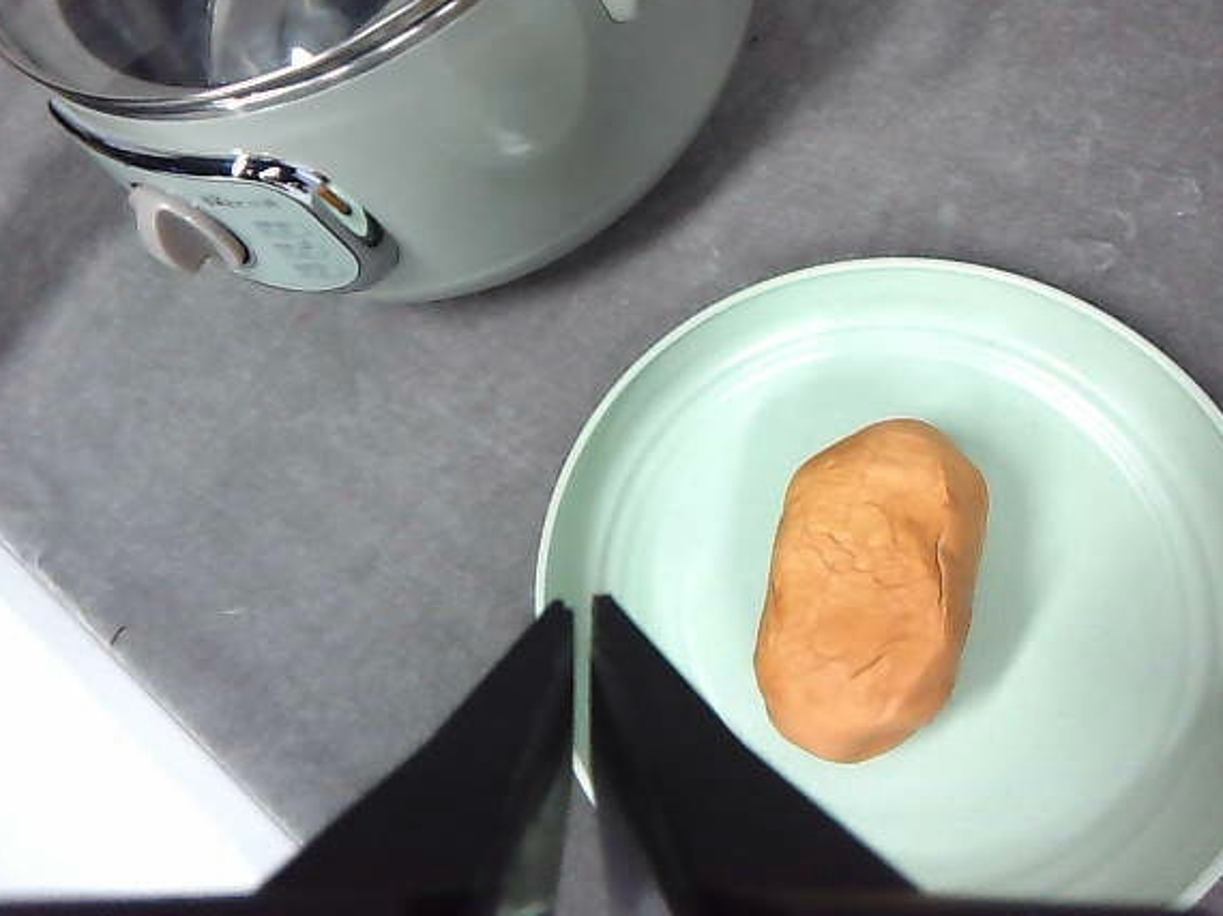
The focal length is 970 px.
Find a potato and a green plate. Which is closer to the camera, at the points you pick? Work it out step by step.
Potato: pixel (876, 586), depth ≈ 23.4 cm
Green plate: pixel (1076, 380), depth ≈ 28.5 cm
Depths: 23.4 < 28.5
Answer: potato
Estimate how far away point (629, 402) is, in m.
0.315
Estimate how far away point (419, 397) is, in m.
0.367
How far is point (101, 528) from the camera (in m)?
0.393
